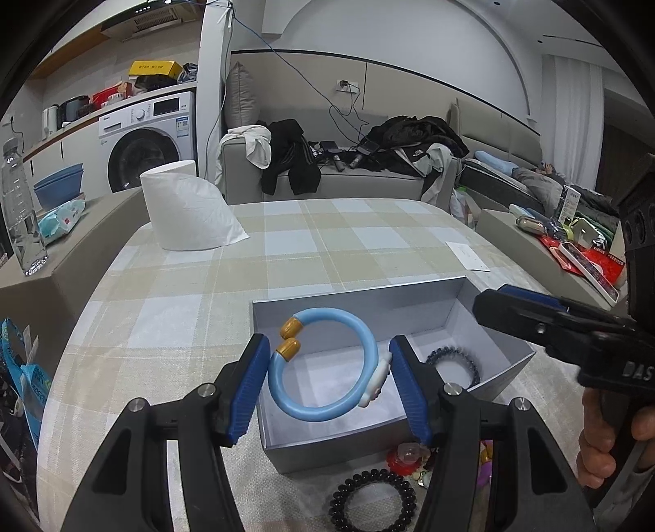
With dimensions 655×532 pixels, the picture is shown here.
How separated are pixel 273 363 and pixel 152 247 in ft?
1.147

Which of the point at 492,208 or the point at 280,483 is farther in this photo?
the point at 492,208

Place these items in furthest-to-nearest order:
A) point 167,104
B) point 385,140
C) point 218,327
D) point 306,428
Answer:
point 385,140 → point 167,104 → point 218,327 → point 306,428

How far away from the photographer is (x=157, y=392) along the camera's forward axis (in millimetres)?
153

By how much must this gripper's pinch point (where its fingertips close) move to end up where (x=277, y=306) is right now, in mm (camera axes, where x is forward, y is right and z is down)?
(37, -33, -16)

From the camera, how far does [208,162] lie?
45.37 inches

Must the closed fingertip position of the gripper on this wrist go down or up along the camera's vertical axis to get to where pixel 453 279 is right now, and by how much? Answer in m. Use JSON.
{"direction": "up", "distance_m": 0.034}

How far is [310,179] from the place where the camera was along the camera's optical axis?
3.738 feet

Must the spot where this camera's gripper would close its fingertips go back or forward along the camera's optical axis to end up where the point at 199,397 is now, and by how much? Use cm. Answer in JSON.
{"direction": "back", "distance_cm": 6.2}

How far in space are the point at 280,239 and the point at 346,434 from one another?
1.028 ft

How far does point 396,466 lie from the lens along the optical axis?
0.124 m

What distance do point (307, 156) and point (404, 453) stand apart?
137.4 centimetres

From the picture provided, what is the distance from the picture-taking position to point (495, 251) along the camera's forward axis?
0.401 metres

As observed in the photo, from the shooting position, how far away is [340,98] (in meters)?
1.522

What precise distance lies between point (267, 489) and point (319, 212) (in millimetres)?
440

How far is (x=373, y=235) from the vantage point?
40.2cm

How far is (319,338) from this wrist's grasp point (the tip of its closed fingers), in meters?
0.067

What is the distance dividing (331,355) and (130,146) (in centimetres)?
146.1

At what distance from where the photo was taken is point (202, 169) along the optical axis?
116.2 cm

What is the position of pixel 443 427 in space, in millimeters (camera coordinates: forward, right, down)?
(62, 36, 46)

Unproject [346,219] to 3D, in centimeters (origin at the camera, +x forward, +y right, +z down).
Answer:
(45.2, 3.5, -11.0)

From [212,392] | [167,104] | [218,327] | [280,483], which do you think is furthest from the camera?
[167,104]

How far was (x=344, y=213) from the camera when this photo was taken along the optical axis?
0.476m

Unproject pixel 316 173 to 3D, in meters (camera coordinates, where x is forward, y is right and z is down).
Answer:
(1.149, -0.053, -0.514)

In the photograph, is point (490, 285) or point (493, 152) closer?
point (490, 285)

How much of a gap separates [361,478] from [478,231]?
0.538 metres

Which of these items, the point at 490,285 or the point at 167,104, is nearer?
the point at 490,285
